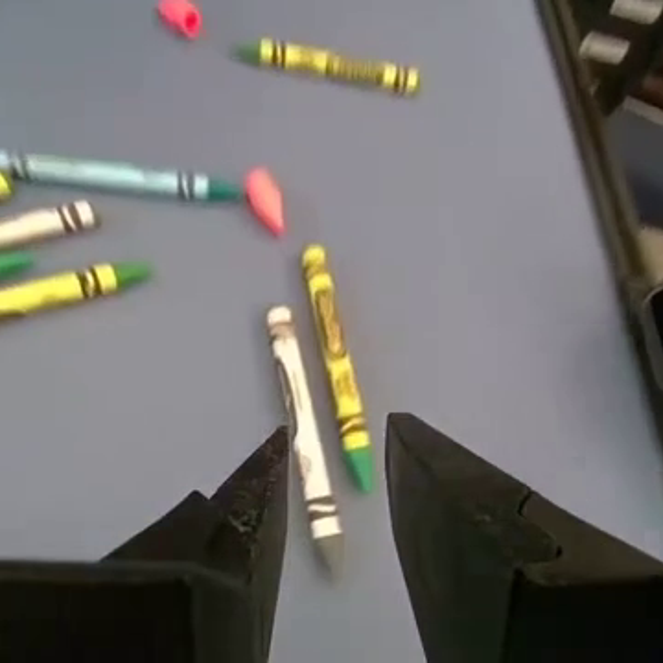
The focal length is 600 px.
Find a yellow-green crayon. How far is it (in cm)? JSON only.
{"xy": [334, 369], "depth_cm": 20.2}
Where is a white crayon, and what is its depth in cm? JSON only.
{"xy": [304, 433], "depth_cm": 18.8}
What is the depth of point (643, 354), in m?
0.24
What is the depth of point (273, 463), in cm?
8.1
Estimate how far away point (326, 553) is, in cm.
17.6
